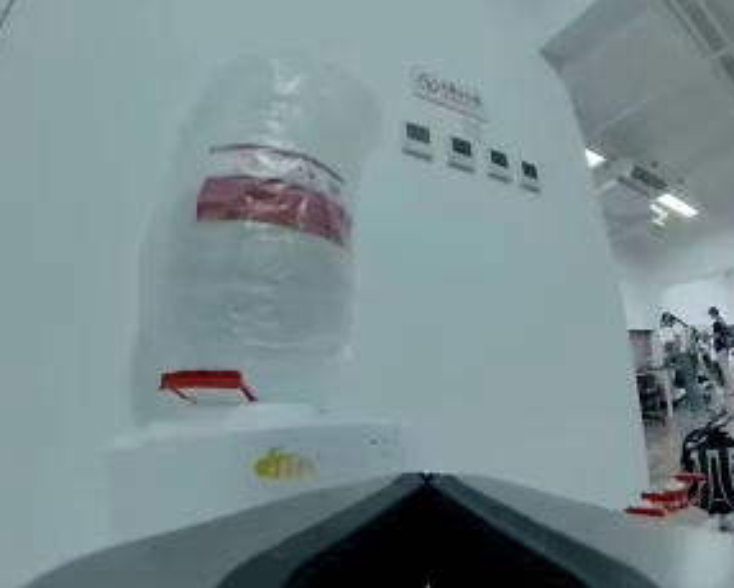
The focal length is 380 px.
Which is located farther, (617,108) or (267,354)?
(617,108)

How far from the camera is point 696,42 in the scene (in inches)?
90.06

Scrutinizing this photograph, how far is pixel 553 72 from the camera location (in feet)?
4.586

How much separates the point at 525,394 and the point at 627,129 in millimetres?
4329

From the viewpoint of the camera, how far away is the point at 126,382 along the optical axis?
0.544 metres

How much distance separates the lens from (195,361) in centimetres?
41.9

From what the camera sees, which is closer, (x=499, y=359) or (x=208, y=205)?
(x=208, y=205)

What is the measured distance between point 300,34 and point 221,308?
791 millimetres

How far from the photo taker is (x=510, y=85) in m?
1.195

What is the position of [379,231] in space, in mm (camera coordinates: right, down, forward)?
(25, -134, 814)

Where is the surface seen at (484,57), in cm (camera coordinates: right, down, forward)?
(38.9, -84.2, 117.7)

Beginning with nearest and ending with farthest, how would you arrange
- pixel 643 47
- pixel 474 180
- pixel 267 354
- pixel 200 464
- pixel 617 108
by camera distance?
pixel 200 464
pixel 267 354
pixel 474 180
pixel 643 47
pixel 617 108

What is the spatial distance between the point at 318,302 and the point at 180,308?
6.16 inches

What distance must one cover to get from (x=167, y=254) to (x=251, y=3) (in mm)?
756

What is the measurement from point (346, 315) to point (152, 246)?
26.9cm

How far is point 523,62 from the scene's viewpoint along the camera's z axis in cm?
129.3

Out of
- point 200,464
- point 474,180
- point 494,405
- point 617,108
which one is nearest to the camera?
point 200,464

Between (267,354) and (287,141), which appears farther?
(287,141)

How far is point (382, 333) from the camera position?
0.754 metres

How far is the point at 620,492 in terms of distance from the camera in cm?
92.0

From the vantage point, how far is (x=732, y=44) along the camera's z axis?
2.175m

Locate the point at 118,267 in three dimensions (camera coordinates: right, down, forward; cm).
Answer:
(-39.7, -4.0, 58.1)

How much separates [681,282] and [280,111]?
7.292m
